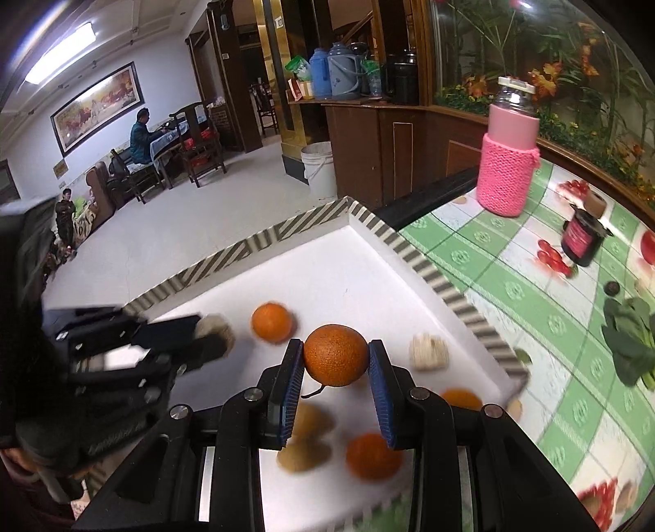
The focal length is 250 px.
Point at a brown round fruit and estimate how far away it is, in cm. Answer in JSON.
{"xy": [335, 350], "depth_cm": 10.4}
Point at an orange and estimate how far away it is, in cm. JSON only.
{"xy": [369, 458], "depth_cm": 10.9}
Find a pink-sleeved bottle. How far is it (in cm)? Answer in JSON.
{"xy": [510, 154], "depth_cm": 21.1}
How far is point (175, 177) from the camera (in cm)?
285.5
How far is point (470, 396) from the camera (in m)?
0.121
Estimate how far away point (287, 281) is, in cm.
22.1
